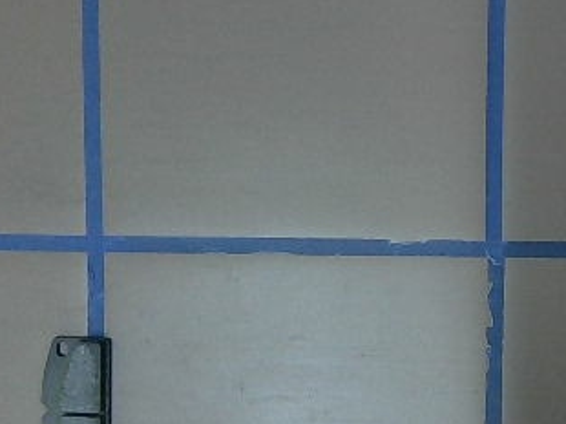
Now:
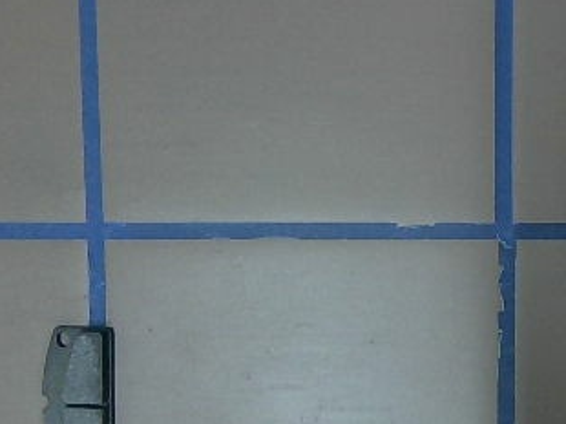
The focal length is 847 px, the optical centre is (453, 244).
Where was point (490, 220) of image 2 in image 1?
[480, 238]
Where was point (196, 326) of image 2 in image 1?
[192, 337]
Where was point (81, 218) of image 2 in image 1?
[81, 231]
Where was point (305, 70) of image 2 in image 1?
[302, 90]
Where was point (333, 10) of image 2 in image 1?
[330, 32]
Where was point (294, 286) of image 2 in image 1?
[289, 299]
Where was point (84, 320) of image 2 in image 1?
[83, 331]
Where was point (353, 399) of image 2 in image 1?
[344, 411]
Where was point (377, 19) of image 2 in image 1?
[372, 41]
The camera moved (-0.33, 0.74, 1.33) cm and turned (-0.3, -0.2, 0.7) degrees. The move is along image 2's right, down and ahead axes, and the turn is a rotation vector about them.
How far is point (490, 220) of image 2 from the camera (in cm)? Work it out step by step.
Same point in image 1: (480, 238)
Lens distortion: small
Without the rotation = (480, 238) rotated by (0.3, 0.2, -0.7) degrees = (483, 233)
Disparity in y = 233 − 220 = 13 px
Pixels from centre = 233 − 244 = -11 px
Depth = (focal length × move down − pixels from centre × move ahead) / disparity = (847 × 0.74 − (-11) × 1.33) / 13 = (626.78 − (-14.63)) / 13 = 641.41 / 13 = 49.3 cm
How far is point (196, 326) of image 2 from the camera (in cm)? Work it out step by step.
Same point in image 1: (192, 337)
Lens distortion: small
Without the rotation = (192, 337) rotated by (0.3, 0.2, -0.7) degrees = (197, 336)
Disparity in y = 336 − 326 = 10 px
Pixels from centre = 336 − 244 = 92 px
Depth = (focal length × move down − pixels from centre × move ahead) / disparity = (847 × 0.74 − 92 × 1.33) / 10 = (626.78 − 122.36) / 10 = 504.42 / 10 = 50.4 cm
